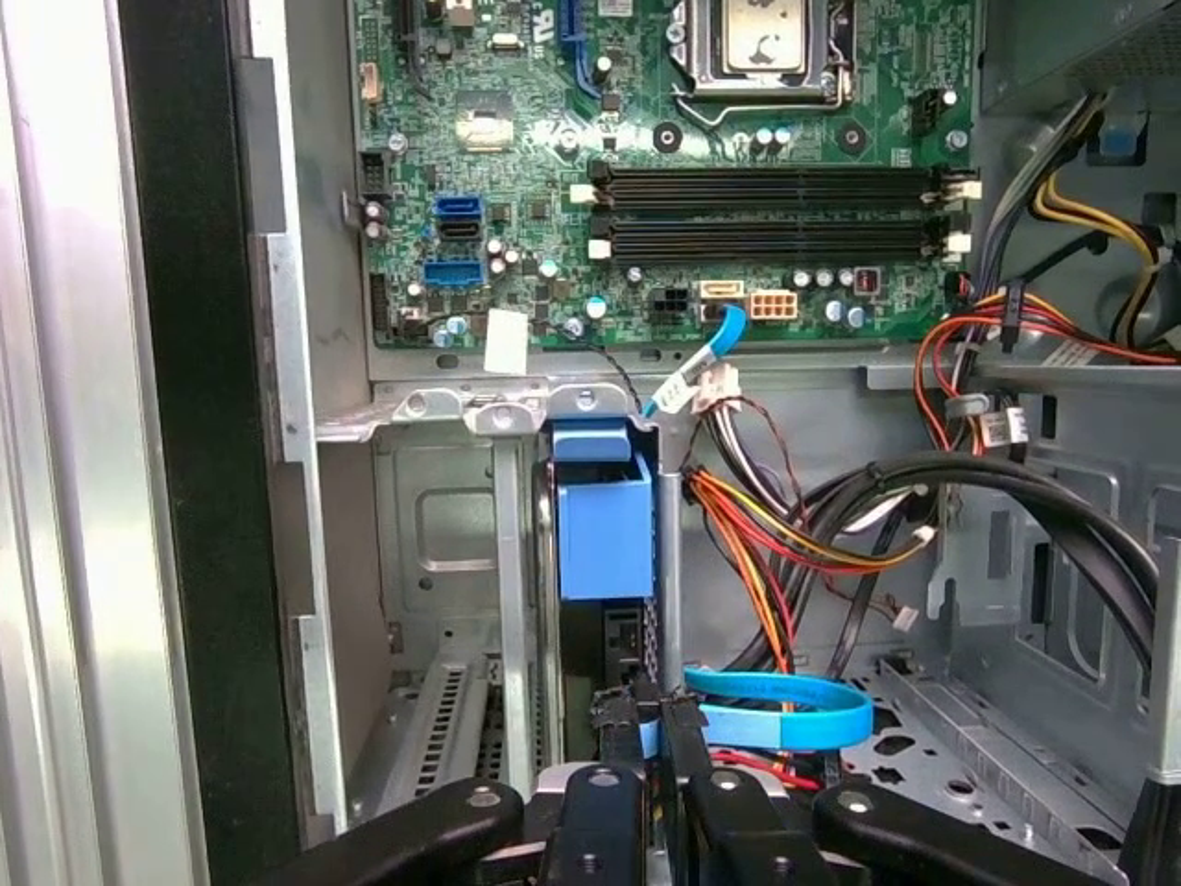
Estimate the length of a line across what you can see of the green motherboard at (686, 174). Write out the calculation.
Physical span: about 23.8 cm
Edge pixels: (360, 174), (969, 174)
Span in the image = 969 - 360 = 609 px
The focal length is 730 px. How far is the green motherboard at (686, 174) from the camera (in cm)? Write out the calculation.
Distance = focal length * physical span / span in the image = 730 * 23.8 / 609 = 28.5 cm
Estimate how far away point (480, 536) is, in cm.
32.0
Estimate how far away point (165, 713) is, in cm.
14.5
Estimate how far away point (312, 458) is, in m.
0.15
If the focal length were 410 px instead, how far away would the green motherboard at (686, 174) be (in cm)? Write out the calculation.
Distance = focal length * physical span / span in the image = 410 * 23.8 / 609 = 16.0 cm
